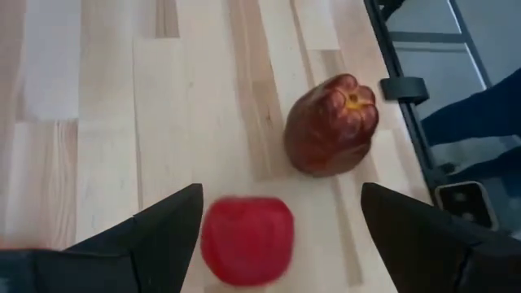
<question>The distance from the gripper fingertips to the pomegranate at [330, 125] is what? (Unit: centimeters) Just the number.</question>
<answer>9.4</answer>
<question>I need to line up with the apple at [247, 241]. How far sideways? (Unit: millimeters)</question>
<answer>20 left</answer>
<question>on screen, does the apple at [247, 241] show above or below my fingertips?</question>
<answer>below</answer>
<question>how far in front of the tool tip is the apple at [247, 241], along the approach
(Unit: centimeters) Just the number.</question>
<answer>4.2</answer>
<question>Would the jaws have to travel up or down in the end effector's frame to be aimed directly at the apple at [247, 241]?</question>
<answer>down</answer>
